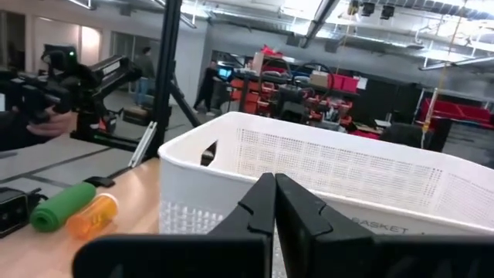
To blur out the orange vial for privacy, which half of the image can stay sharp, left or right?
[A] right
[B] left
[A] right

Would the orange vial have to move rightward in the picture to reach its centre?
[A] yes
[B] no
[A] yes

